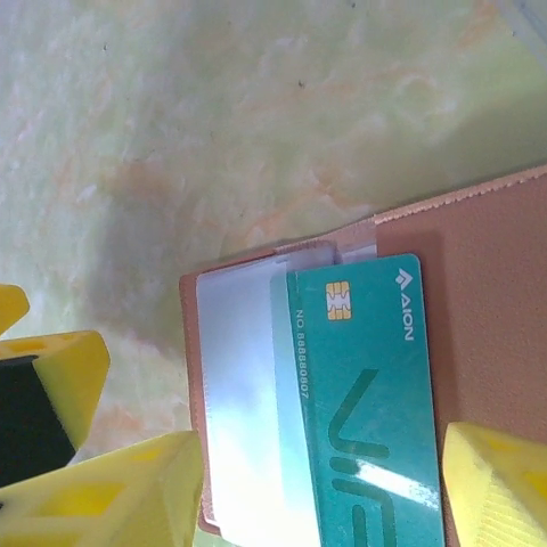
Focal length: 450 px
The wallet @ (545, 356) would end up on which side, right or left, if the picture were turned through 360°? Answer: Right
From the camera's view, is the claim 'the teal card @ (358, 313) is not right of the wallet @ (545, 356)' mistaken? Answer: No
